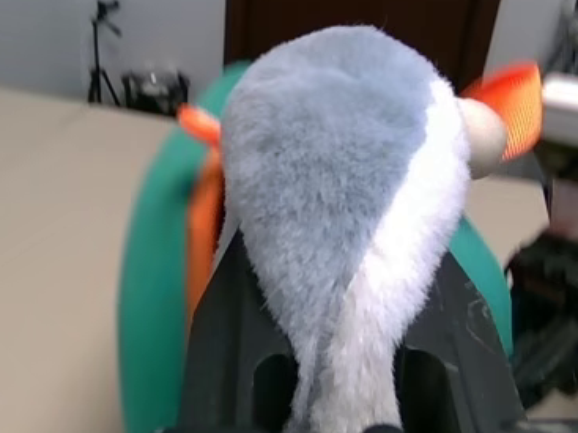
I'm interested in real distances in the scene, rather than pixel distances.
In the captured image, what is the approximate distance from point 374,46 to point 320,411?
6.0 cm

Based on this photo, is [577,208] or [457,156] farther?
[577,208]

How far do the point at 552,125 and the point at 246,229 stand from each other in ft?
0.69

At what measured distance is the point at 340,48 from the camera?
10.5 cm

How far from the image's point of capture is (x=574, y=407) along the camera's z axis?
0.45 meters

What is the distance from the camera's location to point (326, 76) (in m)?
0.10

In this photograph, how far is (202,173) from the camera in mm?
209

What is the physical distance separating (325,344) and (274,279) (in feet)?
0.04

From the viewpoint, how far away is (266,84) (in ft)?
0.33

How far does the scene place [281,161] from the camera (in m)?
0.09

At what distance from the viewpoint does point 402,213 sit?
9.0 cm

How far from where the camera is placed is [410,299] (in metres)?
0.09

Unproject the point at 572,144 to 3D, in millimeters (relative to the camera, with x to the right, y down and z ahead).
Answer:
(118, -30, 259)

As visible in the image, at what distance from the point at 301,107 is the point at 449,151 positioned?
2.4 centimetres

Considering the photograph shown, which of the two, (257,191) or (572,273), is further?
(572,273)

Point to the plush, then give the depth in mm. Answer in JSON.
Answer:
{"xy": [345, 162], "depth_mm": 92}

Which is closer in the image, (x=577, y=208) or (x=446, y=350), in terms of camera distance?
(x=446, y=350)

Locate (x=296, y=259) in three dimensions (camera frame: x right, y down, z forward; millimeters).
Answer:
(1, 6, 87)
